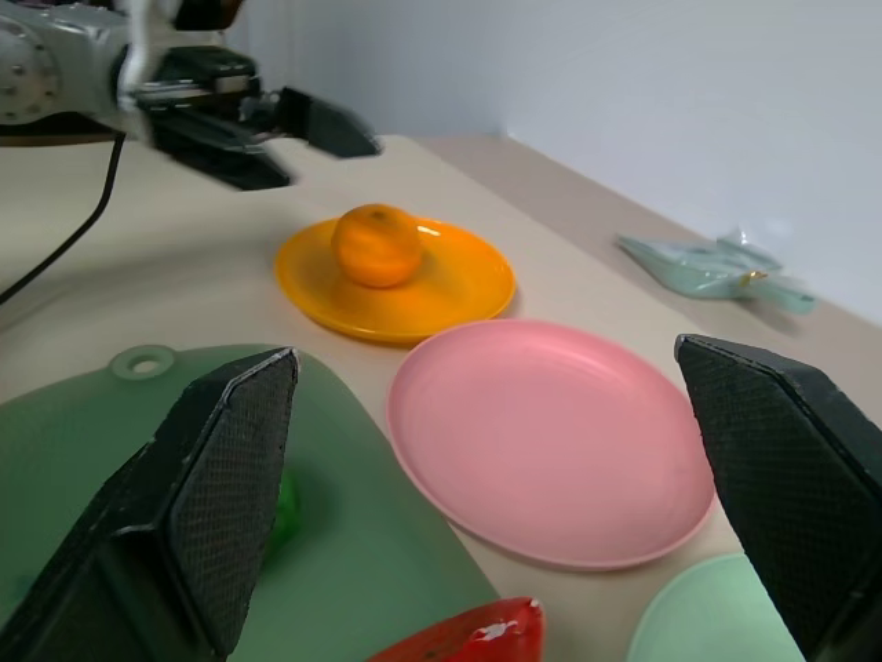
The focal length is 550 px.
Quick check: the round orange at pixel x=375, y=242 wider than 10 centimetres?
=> No.
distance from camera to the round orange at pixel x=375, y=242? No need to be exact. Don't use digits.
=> Forty-four centimetres.
